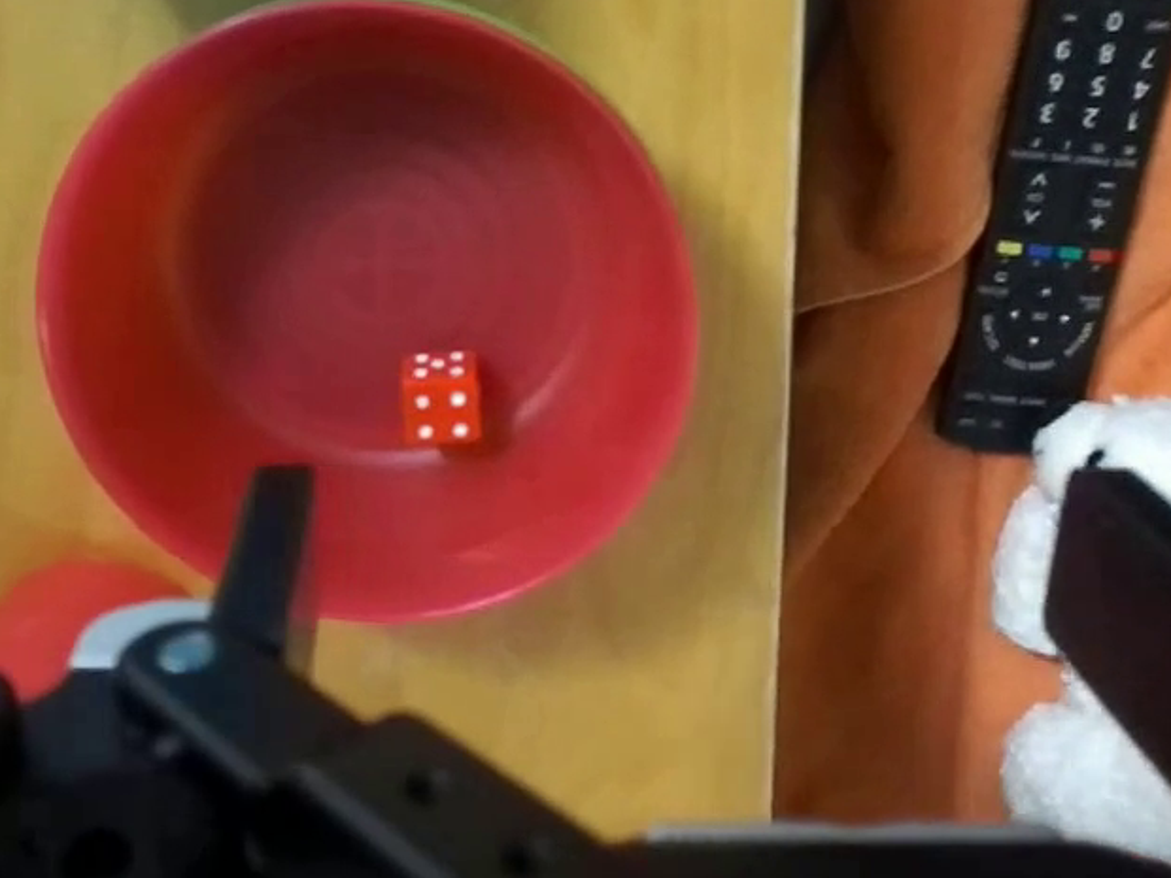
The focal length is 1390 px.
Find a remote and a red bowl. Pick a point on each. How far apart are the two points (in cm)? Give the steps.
Remote: pixel (1086, 135), depth: about 46.5 cm
Red bowl: pixel (520, 533), depth: about 27.6 cm
Gap in the image plane: about 23.2 cm
Depth gap = 46.5 - 27.6 = 18.9 cm
Straight-line distance = sqrt(gap in the image plane^2 + depth gap^2) = sqrt(23.2^2 + 18.9^2) = 29.9 cm
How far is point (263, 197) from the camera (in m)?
0.287
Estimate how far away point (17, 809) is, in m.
0.109
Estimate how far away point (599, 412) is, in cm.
28.1
